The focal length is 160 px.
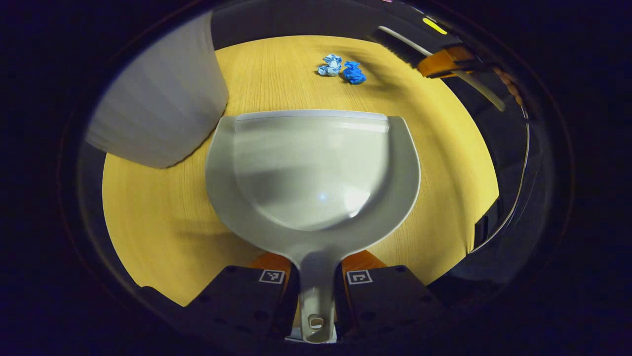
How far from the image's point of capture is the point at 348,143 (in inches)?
5.93

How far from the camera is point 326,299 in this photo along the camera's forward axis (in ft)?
0.268

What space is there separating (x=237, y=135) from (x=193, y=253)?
0.569 feet

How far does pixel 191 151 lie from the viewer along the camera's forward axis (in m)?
0.149

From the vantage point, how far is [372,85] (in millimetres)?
205

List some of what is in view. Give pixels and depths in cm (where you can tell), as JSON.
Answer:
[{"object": "wooden desktop", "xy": [163, 212]}, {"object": "pale grey dustpan", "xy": [311, 168], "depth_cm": 14.8}, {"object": "white ribbed garbage bin", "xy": [158, 104]}, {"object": "broom", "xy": [419, 52]}]

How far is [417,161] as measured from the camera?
0.125 metres

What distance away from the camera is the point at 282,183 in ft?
0.478

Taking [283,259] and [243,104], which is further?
[243,104]

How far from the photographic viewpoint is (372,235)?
0.112 m

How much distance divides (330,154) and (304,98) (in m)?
0.109

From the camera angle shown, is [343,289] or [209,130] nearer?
[343,289]

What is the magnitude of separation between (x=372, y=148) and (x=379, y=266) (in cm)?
12.2

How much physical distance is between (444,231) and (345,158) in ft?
0.624

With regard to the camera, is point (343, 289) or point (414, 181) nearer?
point (343, 289)

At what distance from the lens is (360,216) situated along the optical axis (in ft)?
0.451

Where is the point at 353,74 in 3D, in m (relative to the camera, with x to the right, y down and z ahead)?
(0.060, -0.189, 0.188)

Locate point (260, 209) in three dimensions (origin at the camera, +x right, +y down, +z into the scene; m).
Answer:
(-0.052, 0.030, 0.140)
